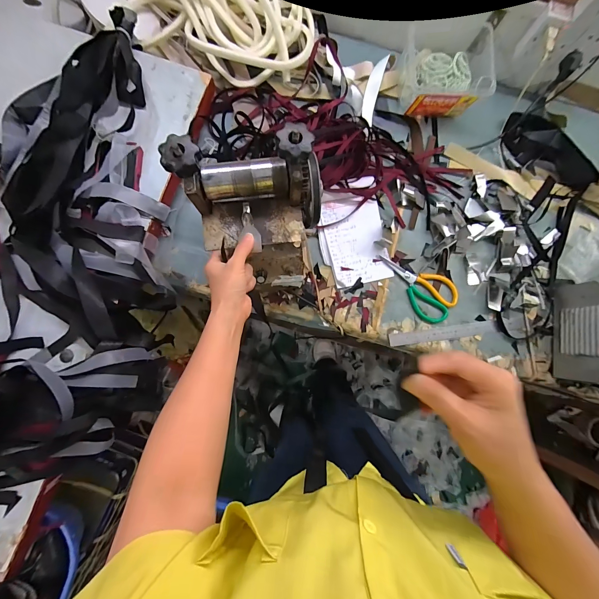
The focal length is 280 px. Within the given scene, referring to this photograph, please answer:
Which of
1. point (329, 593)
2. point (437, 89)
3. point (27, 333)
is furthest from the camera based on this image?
point (437, 89)

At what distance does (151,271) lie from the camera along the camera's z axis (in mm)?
557

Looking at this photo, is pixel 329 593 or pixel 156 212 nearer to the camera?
pixel 329 593

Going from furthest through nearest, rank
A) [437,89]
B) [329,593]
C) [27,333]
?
[437,89] > [27,333] > [329,593]

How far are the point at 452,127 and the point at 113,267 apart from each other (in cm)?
85.4

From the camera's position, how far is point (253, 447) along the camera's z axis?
1241 mm

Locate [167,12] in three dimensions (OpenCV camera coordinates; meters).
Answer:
(-0.313, -0.680, 0.674)

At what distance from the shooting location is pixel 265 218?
0.43 meters

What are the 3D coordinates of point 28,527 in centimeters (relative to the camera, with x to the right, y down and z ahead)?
(-45.5, 38.2, 47.6)

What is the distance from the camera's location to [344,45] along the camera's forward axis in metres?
0.70

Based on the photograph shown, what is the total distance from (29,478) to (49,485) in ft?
0.11

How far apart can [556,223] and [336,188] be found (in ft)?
1.77

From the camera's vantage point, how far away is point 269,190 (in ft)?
1.32

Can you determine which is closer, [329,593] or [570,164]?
[329,593]

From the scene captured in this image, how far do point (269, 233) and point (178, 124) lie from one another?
38.3 centimetres

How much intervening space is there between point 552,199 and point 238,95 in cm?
78.3

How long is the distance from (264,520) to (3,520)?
0.52 m

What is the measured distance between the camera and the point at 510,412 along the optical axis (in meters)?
0.22

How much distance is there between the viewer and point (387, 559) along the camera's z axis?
0.22 meters

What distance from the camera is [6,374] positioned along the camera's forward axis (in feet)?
1.59

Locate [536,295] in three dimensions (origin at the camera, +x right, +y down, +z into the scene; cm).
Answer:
(55.4, -1.0, 66.4)

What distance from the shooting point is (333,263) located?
62.3 centimetres

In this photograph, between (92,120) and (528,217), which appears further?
(528,217)
